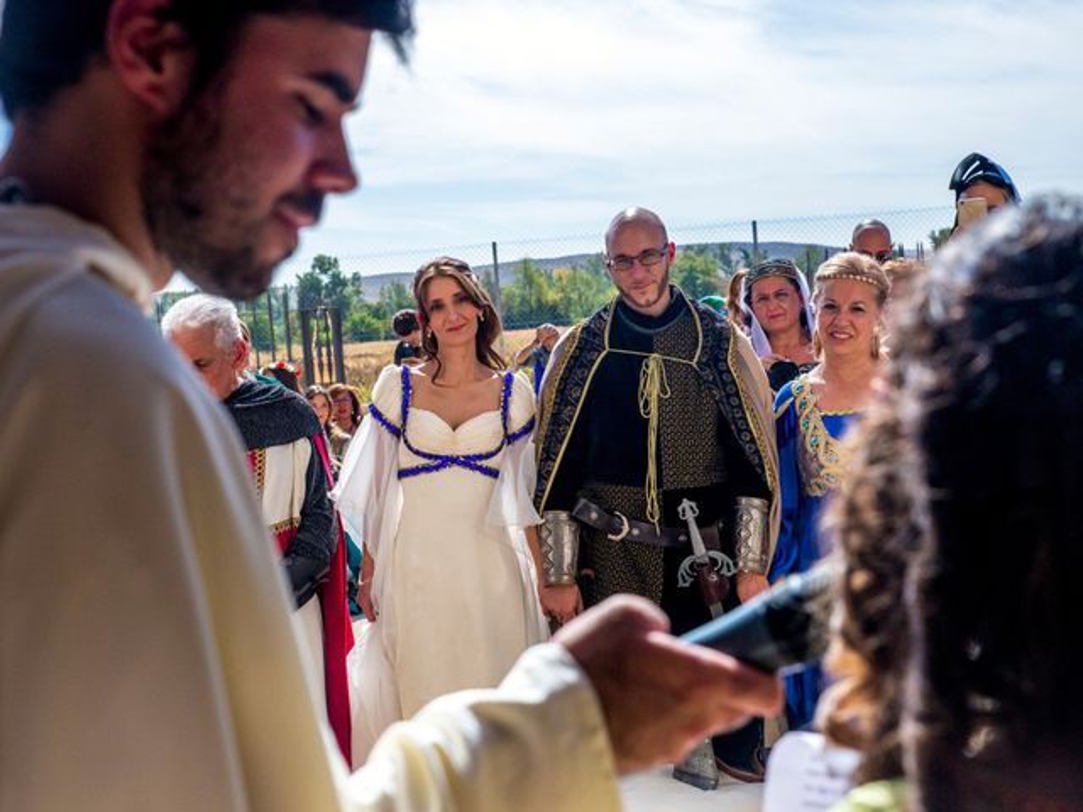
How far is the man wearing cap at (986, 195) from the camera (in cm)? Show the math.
Opposite edges: (951, 230), (1019, 194)
Real span ≈ 28.9 cm
Apparent span = √((1019 − 951)² + (230 − 194)²) = 77 px
Focal length ≈ 1350 px
Depth = focal length × real span / apparent span = 1350 × 28.9 / 77 = 506.7 cm
